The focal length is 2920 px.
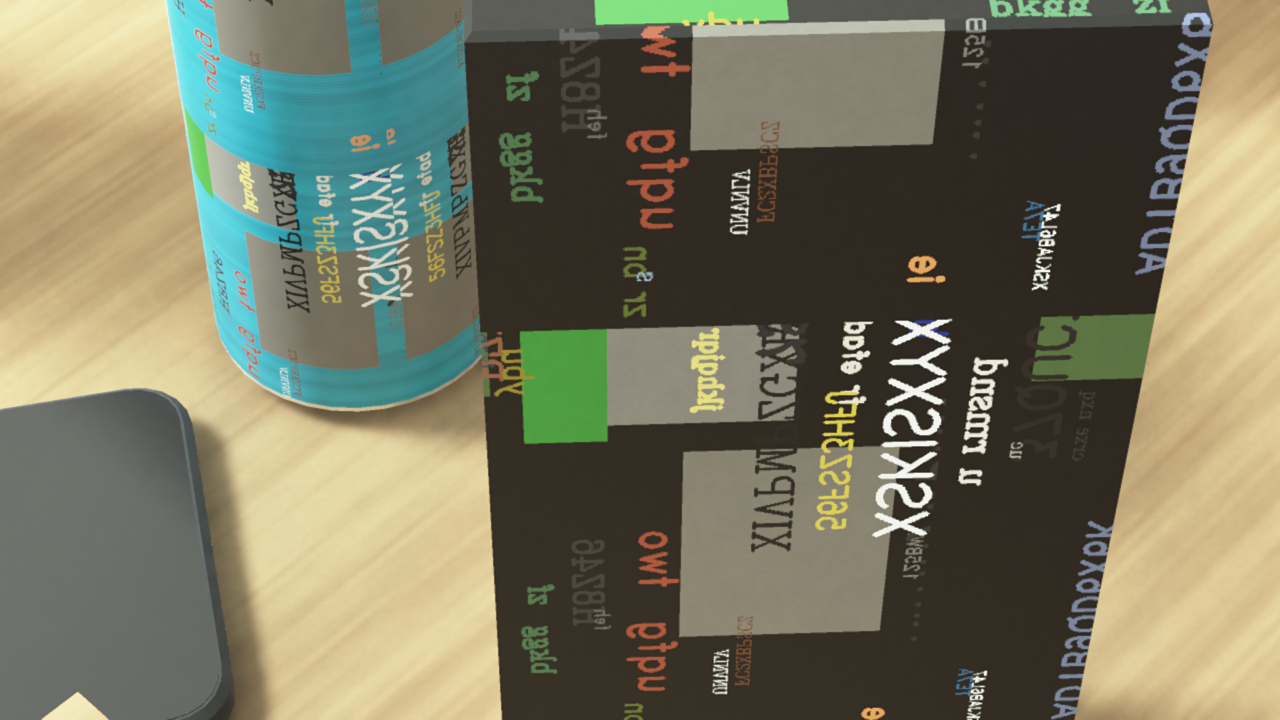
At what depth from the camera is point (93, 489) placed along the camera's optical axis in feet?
1.644

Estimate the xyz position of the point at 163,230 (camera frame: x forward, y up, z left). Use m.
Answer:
(0.554, 0.025, 0.090)

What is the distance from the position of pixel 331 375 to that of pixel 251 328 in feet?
0.053

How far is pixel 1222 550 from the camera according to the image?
504mm

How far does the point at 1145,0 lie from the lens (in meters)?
0.290

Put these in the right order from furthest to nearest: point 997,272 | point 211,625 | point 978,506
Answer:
point 211,625 → point 978,506 → point 997,272

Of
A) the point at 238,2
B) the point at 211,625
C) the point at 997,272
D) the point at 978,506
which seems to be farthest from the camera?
the point at 211,625

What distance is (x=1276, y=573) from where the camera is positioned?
50.0 cm

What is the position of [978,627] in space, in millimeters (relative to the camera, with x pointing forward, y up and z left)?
(362, -33, -42)

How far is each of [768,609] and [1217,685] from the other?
152 millimetres

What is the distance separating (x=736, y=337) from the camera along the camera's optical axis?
32.0cm

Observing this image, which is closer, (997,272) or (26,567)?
(997,272)

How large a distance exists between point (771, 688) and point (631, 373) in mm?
64

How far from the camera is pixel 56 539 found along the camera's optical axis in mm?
494

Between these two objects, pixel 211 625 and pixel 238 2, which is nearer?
pixel 238 2

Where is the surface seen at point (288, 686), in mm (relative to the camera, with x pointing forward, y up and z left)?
(484, -54, 58)

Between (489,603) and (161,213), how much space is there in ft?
0.372

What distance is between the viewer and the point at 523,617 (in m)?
0.357

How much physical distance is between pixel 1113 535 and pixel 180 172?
192 mm

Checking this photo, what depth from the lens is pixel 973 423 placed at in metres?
0.333

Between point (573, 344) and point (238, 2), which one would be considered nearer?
point (573, 344)

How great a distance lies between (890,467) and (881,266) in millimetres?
34

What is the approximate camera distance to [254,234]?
49.0 cm
